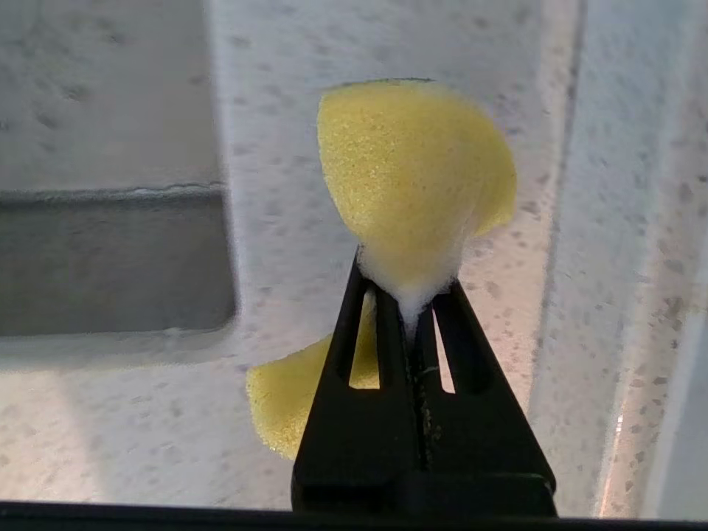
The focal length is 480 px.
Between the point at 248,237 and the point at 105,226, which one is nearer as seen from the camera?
the point at 248,237

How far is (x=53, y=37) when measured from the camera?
29.4 centimetres

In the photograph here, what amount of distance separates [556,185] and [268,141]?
0.09 meters

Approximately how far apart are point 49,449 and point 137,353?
4.8 centimetres

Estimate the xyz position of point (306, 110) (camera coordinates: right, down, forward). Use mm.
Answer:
(-13, -43, 132)

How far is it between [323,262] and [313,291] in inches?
0.39

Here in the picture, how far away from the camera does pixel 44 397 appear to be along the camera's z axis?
0.15 meters

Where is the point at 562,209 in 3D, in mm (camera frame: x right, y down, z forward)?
(63, -17, 143)

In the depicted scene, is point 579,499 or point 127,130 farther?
point 127,130

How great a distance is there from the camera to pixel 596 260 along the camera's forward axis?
12.6cm

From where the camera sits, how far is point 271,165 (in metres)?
0.14

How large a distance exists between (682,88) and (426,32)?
0.06m

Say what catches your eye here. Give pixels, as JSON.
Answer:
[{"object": "sponge", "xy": [415, 178]}]

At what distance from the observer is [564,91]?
12.9cm

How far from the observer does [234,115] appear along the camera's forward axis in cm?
13.0

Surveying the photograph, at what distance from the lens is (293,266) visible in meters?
0.15

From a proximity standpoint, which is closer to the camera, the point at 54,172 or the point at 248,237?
the point at 248,237

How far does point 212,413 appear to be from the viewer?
0.526 feet
